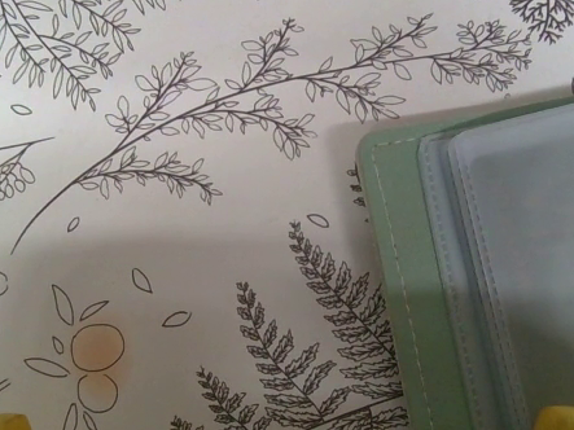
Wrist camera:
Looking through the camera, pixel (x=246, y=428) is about 10.6 cm away.
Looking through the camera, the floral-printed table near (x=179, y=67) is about 12.6 cm away.
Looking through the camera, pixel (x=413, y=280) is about 10.5 cm away.
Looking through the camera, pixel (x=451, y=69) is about 12.1 cm away.
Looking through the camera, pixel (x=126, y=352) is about 11.2 cm away.
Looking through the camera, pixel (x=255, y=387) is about 10.8 cm away.
